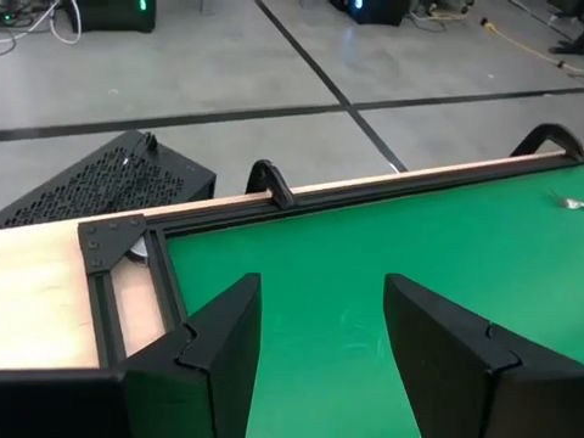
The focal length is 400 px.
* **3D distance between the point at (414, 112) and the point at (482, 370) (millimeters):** 2561
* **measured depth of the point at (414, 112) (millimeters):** 2425
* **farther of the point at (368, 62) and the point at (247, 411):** point at (368, 62)
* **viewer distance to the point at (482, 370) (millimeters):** 61
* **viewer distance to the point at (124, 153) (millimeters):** 844
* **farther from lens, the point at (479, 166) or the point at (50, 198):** point at (50, 198)
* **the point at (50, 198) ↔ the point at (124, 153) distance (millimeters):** 178
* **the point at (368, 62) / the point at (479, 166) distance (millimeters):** 2349
